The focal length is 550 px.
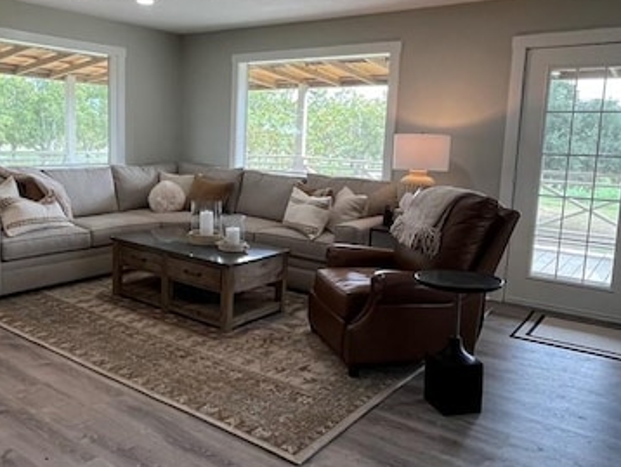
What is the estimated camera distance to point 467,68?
15.9 feet

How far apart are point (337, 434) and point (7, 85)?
478 cm

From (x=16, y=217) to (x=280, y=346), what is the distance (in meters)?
2.32

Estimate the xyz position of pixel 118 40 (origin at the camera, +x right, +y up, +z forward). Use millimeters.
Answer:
(-2114, 2119, 5761)

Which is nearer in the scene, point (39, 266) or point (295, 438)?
point (295, 438)

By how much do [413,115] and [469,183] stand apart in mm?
799

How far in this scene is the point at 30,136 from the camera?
17.8 feet

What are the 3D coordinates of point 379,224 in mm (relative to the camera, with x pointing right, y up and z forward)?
(535, 77, 4555)

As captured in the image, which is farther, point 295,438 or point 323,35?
point 323,35

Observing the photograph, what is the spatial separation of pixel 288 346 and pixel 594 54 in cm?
317

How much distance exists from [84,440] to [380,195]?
3.28 metres

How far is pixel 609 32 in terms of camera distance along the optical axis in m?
4.27

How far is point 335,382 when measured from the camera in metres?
3.04

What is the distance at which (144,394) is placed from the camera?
2.75 metres

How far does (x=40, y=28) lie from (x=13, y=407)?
392 centimetres

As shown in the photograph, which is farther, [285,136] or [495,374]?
[285,136]

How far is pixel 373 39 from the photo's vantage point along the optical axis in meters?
5.25

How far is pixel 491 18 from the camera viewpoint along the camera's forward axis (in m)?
4.69

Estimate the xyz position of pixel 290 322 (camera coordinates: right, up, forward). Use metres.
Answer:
(-0.16, -0.62, 3.95)

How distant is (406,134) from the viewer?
4880 mm

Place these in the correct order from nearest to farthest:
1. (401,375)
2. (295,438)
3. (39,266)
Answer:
(295,438) → (401,375) → (39,266)

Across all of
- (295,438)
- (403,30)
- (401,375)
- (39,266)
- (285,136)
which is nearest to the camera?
(295,438)

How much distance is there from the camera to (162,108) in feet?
21.1
